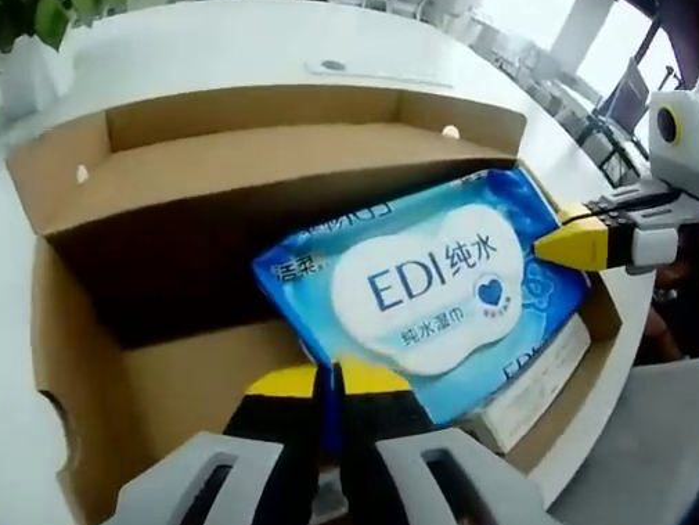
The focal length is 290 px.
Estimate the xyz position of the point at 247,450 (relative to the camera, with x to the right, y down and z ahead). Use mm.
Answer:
(-23, 46, 57)

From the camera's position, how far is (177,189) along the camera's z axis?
10.1 centimetres

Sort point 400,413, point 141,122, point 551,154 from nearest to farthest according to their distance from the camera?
1. point 400,413
2. point 141,122
3. point 551,154

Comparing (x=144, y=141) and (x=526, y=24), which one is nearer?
(x=144, y=141)

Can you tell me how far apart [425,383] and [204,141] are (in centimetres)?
20.9

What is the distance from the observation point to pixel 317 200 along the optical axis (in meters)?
0.131

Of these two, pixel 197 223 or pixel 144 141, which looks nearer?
pixel 197 223

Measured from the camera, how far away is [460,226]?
14.8 centimetres

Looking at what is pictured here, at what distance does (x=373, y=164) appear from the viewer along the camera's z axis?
13.3 cm

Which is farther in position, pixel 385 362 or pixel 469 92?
pixel 469 92

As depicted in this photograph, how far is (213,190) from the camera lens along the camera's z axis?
4.00 inches

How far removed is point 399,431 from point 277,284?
0.080 meters

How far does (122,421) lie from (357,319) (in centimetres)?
12.5

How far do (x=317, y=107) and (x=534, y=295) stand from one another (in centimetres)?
23.8

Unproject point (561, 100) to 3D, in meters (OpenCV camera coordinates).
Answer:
(1.731, -1.214, 1.605)

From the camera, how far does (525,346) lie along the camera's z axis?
0.131 meters

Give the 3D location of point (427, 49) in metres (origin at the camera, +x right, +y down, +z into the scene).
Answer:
(0.210, -0.535, 0.584)

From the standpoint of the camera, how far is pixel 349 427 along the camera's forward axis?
2.72 inches

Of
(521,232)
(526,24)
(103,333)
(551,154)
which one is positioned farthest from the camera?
(526,24)

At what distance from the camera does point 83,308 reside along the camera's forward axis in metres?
0.091

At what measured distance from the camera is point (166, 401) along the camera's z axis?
0.127 m

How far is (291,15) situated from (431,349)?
74.3 centimetres

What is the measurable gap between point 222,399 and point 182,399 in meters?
0.023
